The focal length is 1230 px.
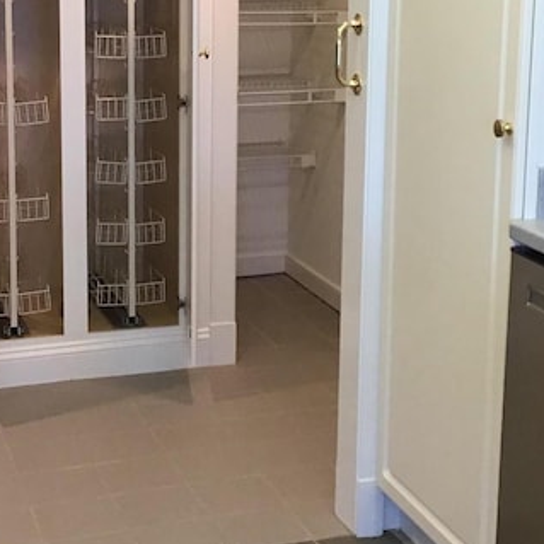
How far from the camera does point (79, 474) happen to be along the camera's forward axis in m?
3.33

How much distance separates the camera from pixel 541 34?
219 cm

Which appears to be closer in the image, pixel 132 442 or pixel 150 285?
pixel 132 442

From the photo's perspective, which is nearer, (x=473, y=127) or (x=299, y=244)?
(x=473, y=127)

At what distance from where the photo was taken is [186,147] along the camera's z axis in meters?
3.94

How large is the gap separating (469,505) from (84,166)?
1.85 meters

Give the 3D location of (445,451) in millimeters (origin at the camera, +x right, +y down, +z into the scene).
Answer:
(363, 372, 2596)

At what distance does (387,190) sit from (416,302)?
10.6 inches

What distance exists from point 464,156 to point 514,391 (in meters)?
0.47

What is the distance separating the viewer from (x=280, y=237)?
17.6 feet

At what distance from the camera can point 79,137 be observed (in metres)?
3.82

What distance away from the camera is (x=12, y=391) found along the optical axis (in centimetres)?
392

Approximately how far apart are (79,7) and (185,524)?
1.60 m

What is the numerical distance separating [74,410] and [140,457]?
16.4 inches

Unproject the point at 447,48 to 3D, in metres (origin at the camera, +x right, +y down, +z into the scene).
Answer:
(0.35, -0.45, 2.44)

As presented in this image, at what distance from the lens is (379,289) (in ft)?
9.28

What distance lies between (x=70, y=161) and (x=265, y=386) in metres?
0.94

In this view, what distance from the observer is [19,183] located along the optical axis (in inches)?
160

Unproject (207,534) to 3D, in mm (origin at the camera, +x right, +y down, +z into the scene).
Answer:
(-153, 623, 2997)

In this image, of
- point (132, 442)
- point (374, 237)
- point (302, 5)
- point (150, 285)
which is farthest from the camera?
point (302, 5)

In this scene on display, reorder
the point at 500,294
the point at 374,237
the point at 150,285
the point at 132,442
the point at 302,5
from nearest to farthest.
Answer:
the point at 500,294
the point at 374,237
the point at 132,442
the point at 150,285
the point at 302,5

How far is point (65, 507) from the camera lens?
314 centimetres

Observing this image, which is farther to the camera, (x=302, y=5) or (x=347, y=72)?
(x=302, y=5)
